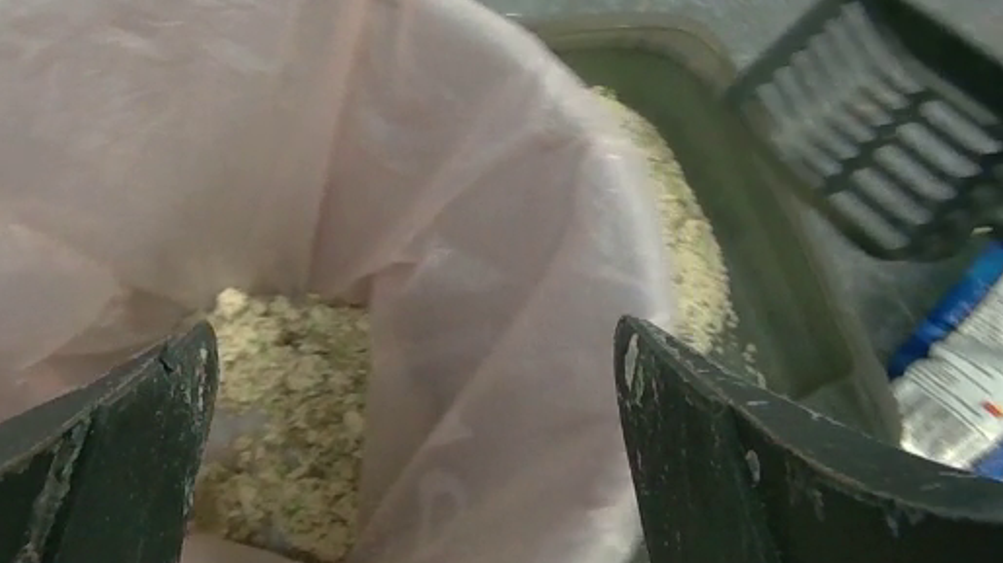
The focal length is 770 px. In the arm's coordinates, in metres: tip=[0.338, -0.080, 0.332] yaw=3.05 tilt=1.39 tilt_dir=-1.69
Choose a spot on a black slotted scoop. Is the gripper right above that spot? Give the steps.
Black slotted scoop: pixel (894, 123)
Going straight down, the gripper lands at: (341, 551)
Error right in the picture ≈ 0.231 m
Error up in the picture ≈ 0.157 m
Picture right, in the arm's axes = (cos(yaw), sin(yaw)) = (cos(3.05), sin(3.05)) = (-0.996, 0.091)
Picture up, in the arm's axes = (-sin(yaw), cos(yaw)) = (-0.091, -0.996)
Move = error right · picture right + error up · picture up = 0.231 · (-0.996, 0.091) + 0.157 · (-0.091, -0.996) = (-0.244, -0.135) m
Goal = tip + move = (0.338, -0.080) + (-0.244, -0.135) = (0.094, -0.215) m
Distance to move = √((-0.244)² + (-0.135)²) = 0.279 m
Lined up (within 0.02 m)? 0.279 ≥ 0.02, so no
